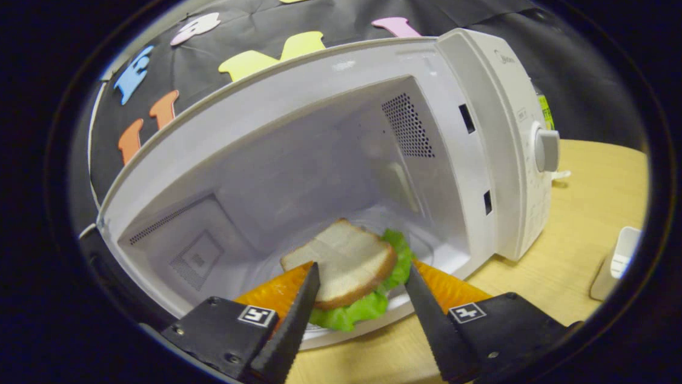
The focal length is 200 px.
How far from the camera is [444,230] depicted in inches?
6.73

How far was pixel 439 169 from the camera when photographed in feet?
0.44

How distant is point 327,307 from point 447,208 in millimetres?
132

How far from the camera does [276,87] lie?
0.08 meters

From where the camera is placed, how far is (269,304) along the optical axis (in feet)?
0.27

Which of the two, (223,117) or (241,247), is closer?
(223,117)

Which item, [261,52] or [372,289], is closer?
[372,289]

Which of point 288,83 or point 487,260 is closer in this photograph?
point 288,83

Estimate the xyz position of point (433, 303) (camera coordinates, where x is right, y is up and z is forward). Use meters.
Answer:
(0.046, -0.065, 0.075)

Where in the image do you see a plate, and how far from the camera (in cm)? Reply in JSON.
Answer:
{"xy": [421, 250], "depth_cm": 18.9}

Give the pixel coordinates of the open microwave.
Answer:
(327, 147)

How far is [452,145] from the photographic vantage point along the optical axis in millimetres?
113

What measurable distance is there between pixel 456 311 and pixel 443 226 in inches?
4.91

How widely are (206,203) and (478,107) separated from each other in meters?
0.40

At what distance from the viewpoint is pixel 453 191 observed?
131 mm

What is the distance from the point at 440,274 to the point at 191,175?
6.98 inches

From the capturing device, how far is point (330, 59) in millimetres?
83

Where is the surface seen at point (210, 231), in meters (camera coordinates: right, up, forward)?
(-0.227, -0.077, 0.274)

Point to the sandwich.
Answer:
(351,268)

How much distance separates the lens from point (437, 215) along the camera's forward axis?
0.570ft
